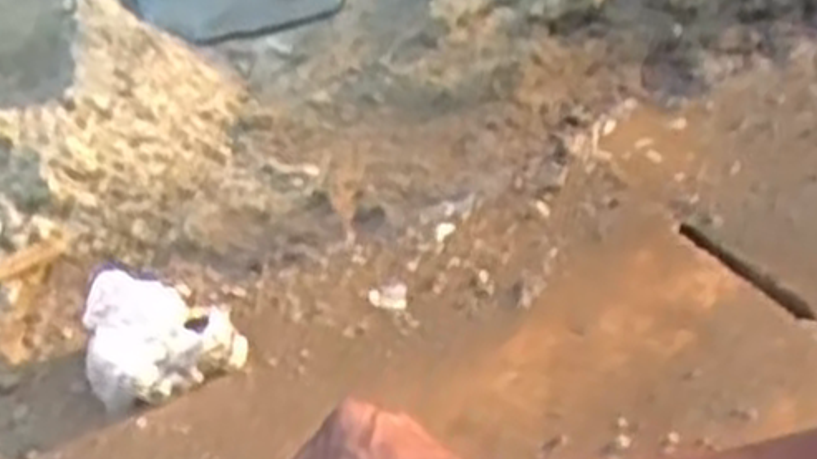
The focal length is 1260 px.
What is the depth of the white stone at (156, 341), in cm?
104.7
